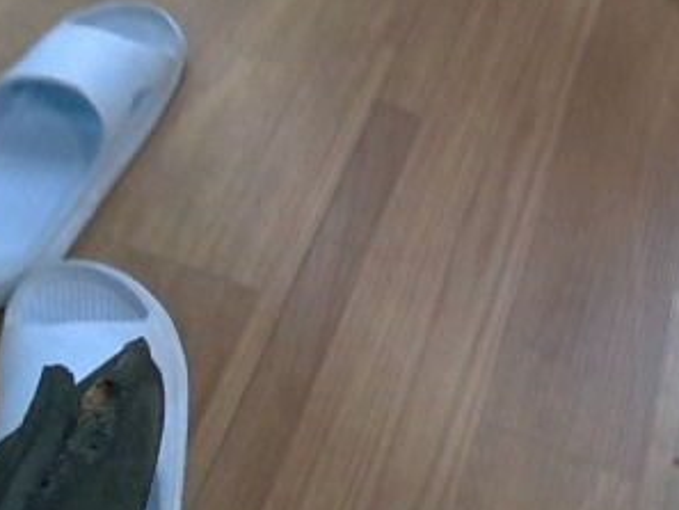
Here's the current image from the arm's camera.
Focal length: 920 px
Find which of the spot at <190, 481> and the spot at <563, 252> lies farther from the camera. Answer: The spot at <563, 252>.
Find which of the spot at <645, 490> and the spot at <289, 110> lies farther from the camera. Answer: The spot at <289, 110>.
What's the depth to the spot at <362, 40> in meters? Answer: 0.683 metres.
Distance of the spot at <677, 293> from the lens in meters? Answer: 0.607 metres.
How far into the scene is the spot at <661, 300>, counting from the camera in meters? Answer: 0.605 metres.
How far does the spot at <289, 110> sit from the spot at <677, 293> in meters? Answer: 0.300 metres.
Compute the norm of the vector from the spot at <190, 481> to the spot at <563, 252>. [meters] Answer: 0.280 metres.
